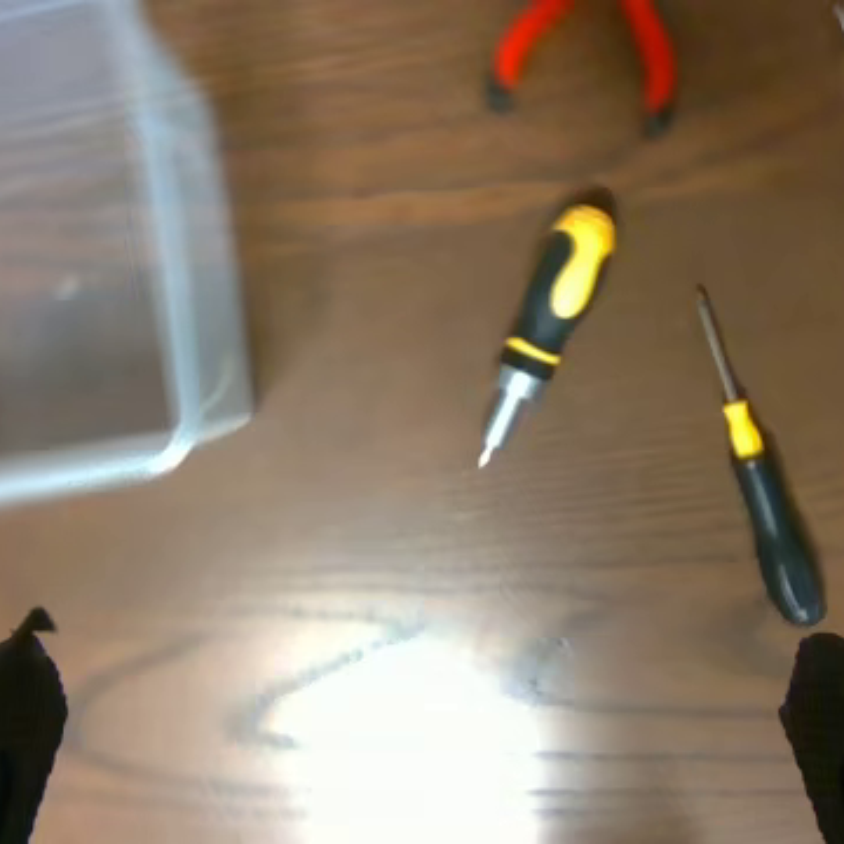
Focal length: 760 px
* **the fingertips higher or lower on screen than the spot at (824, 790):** higher
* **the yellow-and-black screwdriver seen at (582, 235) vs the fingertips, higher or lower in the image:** higher
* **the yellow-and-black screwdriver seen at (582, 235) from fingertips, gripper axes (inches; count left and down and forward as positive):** [-2.6, -0.4, +9.7]
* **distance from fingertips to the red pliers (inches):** 12.3
